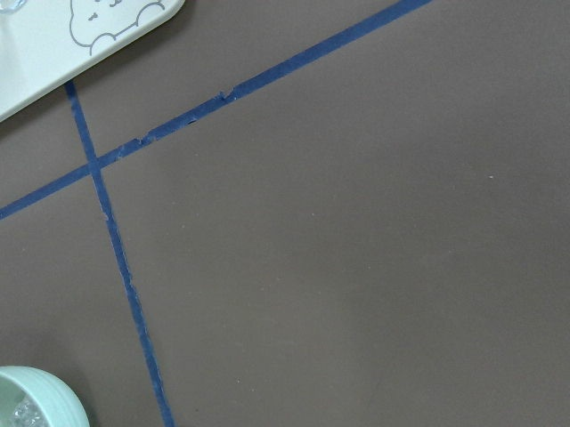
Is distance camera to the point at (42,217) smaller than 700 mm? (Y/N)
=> Y.
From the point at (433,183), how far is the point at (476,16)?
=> 109 mm.
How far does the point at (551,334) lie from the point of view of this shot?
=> 244 mm.
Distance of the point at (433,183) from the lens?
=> 266 mm.
